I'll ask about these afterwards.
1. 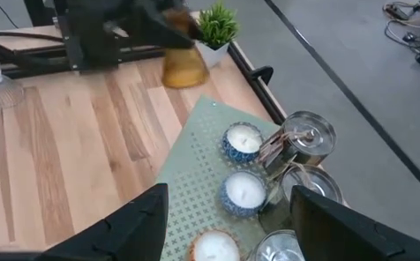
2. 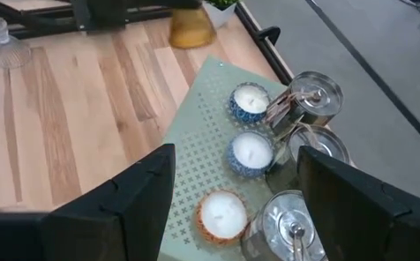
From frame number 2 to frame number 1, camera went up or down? up
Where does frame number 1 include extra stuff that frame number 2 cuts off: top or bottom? top
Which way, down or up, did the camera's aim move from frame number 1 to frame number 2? down
